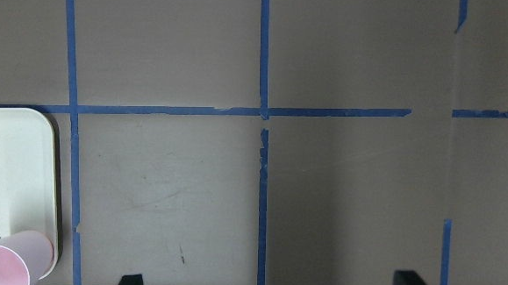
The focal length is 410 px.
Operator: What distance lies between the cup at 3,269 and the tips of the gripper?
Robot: That's about 442 millimeters.
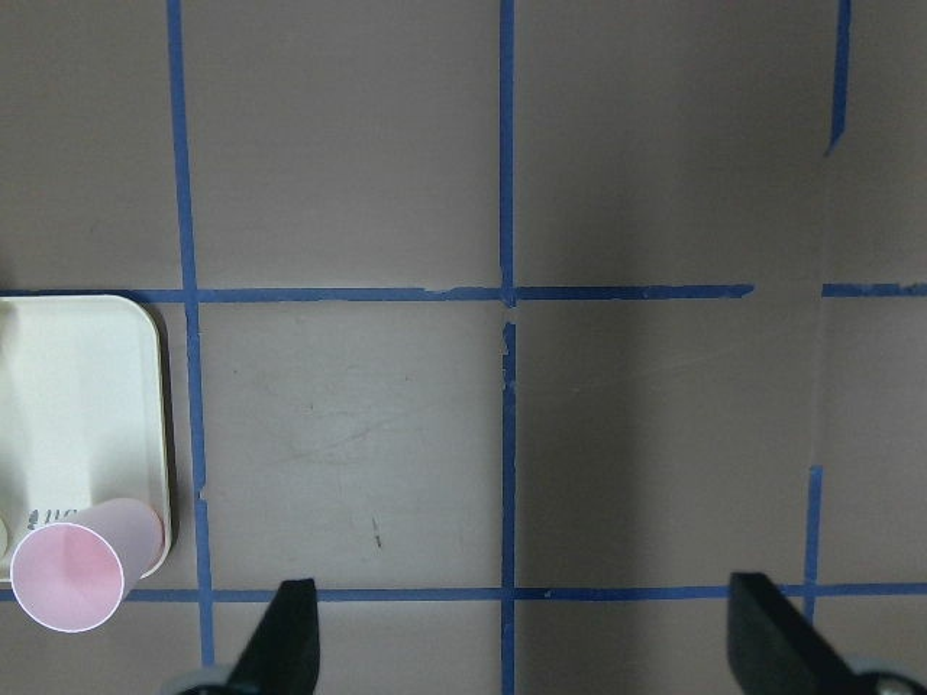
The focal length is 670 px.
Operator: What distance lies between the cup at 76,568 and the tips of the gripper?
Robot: That's about 441 millimeters.
